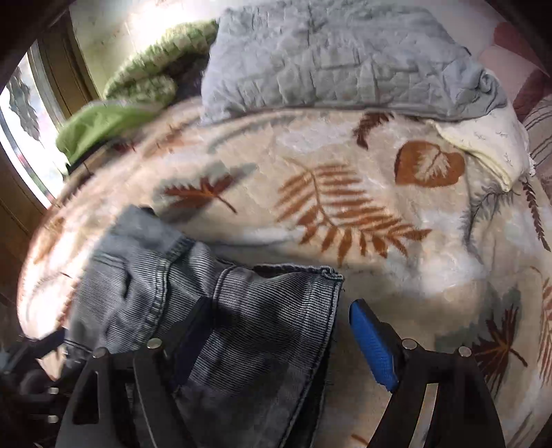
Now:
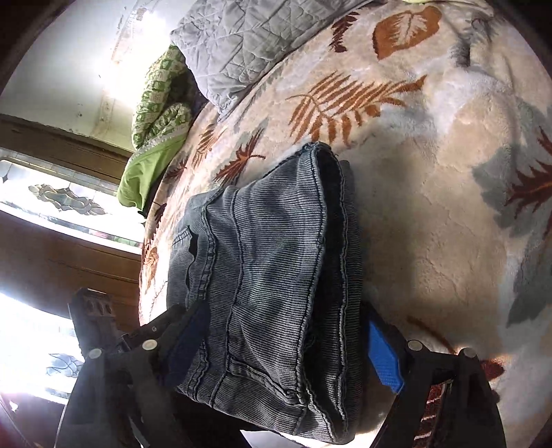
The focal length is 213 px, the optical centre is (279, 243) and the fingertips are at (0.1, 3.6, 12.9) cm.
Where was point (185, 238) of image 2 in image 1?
[116, 270]
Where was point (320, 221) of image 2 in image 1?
[315, 357]
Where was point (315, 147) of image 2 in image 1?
[340, 285]
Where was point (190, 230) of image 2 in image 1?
[128, 268]
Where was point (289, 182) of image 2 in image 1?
[294, 301]
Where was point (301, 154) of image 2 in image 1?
[318, 276]
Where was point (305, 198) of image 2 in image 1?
[310, 330]
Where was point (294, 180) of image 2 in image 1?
[300, 302]
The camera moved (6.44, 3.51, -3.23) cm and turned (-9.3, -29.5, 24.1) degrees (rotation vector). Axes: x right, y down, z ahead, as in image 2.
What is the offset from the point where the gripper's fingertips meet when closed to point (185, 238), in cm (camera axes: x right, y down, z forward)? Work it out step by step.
Same point in image 1: (116, 270)
Lens distortion: too large to triangulate
Estimated depth ≈ 20.5 cm
Right of the camera ≈ -9.8 cm
Down from the camera ≈ -0.5 cm
From the fingertips = (right, down, depth) - fingertips = (-9.8, -0.5, 20.5) - (0.1, 3.6, 12.9) = (-9.9, -4.1, 7.6) cm
Is that point where the fingertips would close? no
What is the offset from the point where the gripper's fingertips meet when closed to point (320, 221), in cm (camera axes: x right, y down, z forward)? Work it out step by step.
Same point in image 1: (315, 357)
Lens distortion: significant, but it mostly cancels in the depth
With the camera's turn undone = (315, 357) rotated by (9.3, 29.5, -24.1) degrees = (494, 288)
Disparity in x = 494 - 320 = 174 px
Pixels from centre = 494 - 279 = 215 px
Depth = (focal length × move right - pixels from centre × move ahead) / disparity = (213 × 6.44 - 215 × (-3.23)) / 174 = (1371.72 - (-694.45)) / 174 = 2066.17 / 174 = 11.9 cm
Right of the camera = (x - centre x) × depth / focal length = (320 - 279) × 11.9 / 213 = 2.3 cm
Down from the camera = (y - centre y) × depth / focal length = (221 - 243) × 11.9 / 213 = -1.2 cm
From the fingertips = (right, down, depth) - fingertips = (2.3, -1.2, 11.9) - (0.1, 3.6, 12.9) = (2.2, -4.8, -1.0) cm
Is that point where the fingertips would close? no
